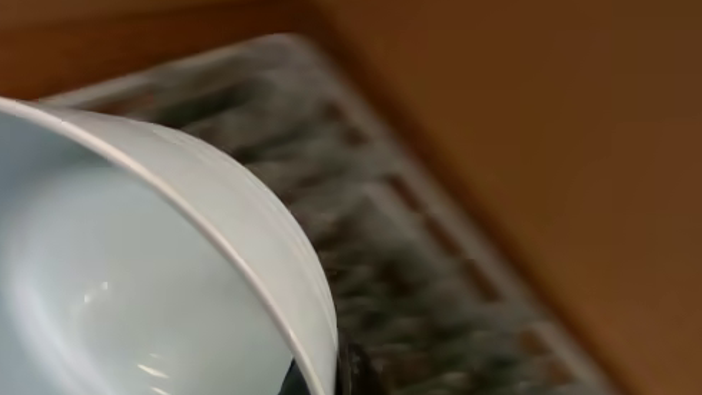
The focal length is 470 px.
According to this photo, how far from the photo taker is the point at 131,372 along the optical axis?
125 millimetres

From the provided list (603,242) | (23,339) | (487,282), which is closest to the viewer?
(23,339)

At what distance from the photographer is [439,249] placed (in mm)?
469

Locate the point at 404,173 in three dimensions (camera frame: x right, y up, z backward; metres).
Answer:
(0.055, 0.024, -0.482)

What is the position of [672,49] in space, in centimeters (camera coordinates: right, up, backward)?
(29.5, 13.6, -43.4)

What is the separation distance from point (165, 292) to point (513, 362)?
0.392 meters

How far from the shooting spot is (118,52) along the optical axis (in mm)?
436

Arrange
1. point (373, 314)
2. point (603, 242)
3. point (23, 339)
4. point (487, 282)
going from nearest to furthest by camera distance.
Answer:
1. point (23, 339)
2. point (373, 314)
3. point (487, 282)
4. point (603, 242)

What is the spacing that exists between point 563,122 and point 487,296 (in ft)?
0.680

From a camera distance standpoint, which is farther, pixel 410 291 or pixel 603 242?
pixel 603 242

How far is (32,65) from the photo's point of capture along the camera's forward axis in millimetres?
388

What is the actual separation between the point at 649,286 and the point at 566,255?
90 millimetres

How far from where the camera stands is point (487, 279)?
0.472 metres

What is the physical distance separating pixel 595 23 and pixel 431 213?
0.241 metres

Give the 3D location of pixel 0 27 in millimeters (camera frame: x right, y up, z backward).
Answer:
(-295, 143, -374)

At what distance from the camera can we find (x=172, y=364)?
0.126 m

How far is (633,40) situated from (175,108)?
424mm

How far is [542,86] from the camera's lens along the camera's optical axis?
504 millimetres

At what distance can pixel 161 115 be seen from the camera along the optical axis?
36.7 centimetres

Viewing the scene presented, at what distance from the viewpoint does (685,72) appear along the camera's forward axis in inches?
17.16

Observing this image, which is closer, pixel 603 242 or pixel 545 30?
pixel 545 30

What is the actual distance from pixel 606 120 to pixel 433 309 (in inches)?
10.47
